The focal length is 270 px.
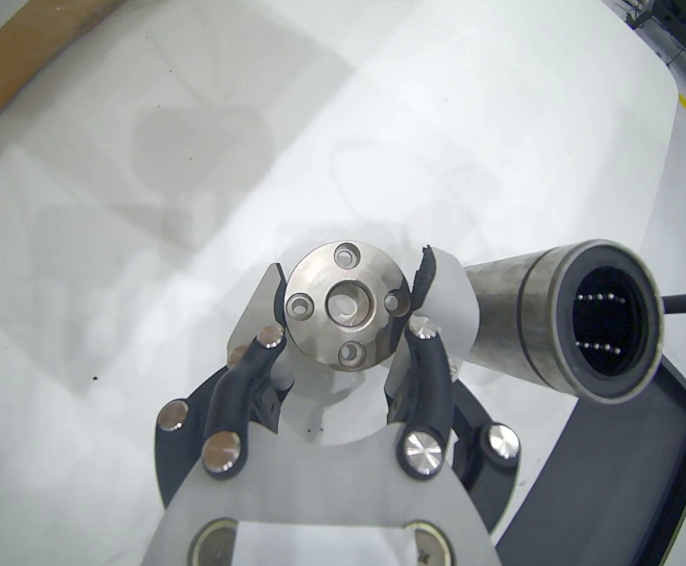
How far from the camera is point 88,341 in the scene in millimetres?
114

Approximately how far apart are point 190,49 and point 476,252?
0.20 m

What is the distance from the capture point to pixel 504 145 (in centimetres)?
15.7

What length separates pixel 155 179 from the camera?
12.3cm

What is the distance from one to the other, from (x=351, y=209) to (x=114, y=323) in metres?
0.13

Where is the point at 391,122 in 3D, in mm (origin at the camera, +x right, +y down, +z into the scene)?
(27, -91, 146)

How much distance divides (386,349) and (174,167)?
0.436ft

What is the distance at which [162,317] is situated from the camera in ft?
0.39

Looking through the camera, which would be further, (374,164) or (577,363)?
(374,164)

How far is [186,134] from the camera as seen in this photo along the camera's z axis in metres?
0.13

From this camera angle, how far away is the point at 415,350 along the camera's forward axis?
0.258 ft

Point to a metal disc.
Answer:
[345, 313]

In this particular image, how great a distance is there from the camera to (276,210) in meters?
0.13

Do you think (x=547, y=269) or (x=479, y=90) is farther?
(x=479, y=90)

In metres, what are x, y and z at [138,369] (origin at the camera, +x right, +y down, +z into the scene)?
(-0.094, 0.040, 0.116)

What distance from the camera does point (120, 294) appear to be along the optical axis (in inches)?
4.62

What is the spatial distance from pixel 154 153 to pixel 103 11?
10.5cm

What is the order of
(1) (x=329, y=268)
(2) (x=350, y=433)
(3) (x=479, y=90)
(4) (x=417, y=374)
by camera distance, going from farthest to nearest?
(3) (x=479, y=90), (2) (x=350, y=433), (1) (x=329, y=268), (4) (x=417, y=374)
